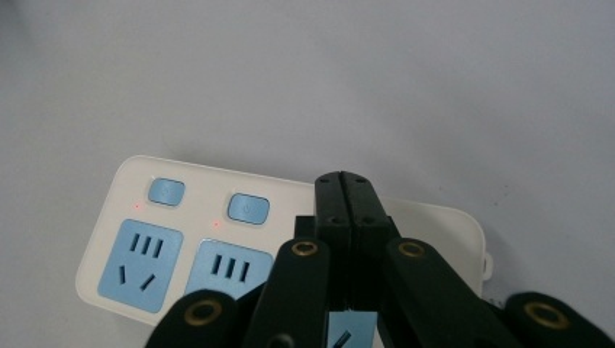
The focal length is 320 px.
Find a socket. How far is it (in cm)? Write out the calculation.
Position in the image: (135, 279)
Edges: (127, 304), (153, 226)
Apparent size = √((153 − 127)² + (304 − 226)²) = 82 px
Real size ≈ 3.4 cm
Depth = focal length × real size / apparent size = 320 × 3.4 / 82 = 13.3 cm
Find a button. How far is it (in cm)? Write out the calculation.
Position in the image: (248, 206)
Edges: (246, 220), (251, 196)
Apparent size = √((251 − 246)² + (220 − 196)²) = 25 px
Real size ≈ 1.0 cm
Depth = focal length × real size / apparent size = 320 × 1.0 / 25 = 12.8 cm
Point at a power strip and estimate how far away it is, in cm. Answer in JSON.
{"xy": [195, 225], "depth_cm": 13.5}
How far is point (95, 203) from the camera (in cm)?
18.7
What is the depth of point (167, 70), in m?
0.204
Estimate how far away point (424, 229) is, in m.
0.115
